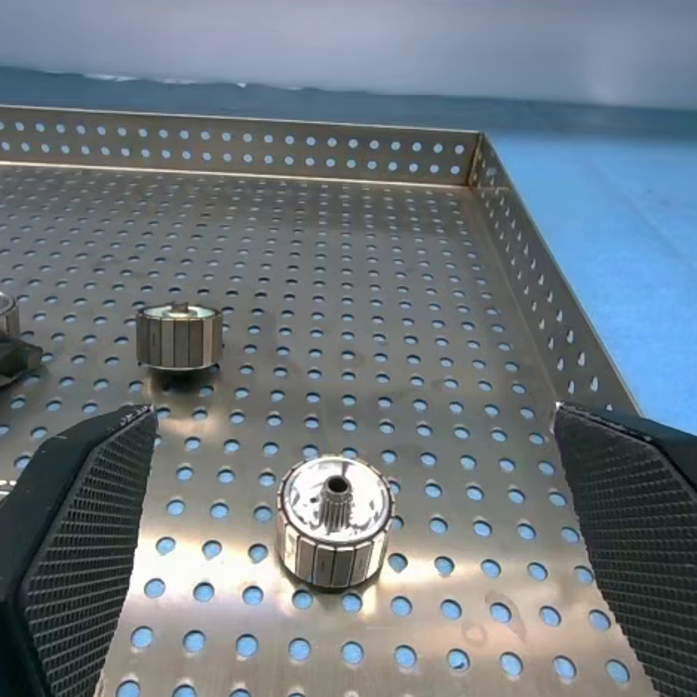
How far away does the polished metal roller at pixel (335, 503) sit from the point where this was shot?
Options: 6.8 in | 3.8 in
Answer:
6.8 in
Determine whether the polished metal roller at pixel (335, 503) is wider than 2.8 in.
Options: No | Yes
Answer:
No
